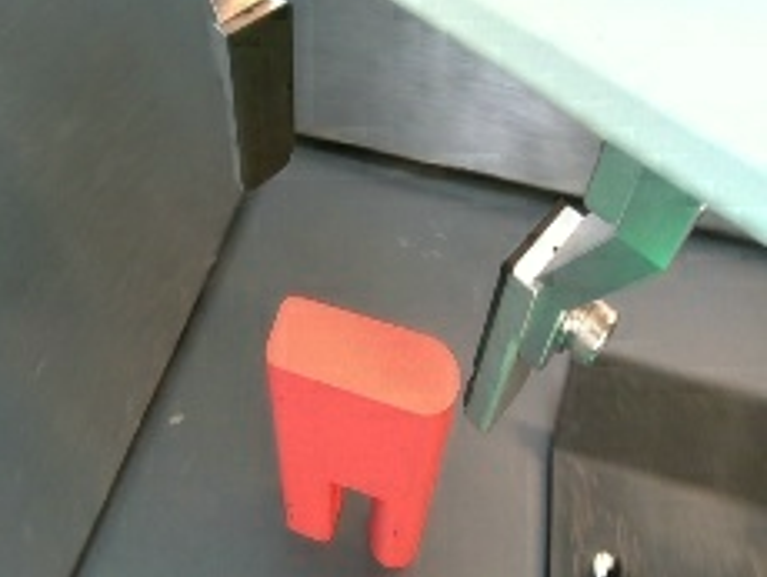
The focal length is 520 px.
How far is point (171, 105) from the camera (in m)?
0.313
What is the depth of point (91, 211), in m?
0.266
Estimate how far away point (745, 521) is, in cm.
24.4
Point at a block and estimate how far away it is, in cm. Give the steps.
Location: (358, 425)
Edges: (272, 411), (442, 458)
Apparent span = √((442 − 272)² + (458 − 411)²) = 176 px
Physical span ≈ 6.1 cm
Depth = focal length × physical span / apparent span = 520 × 6.1 / 176 = 18.0 cm
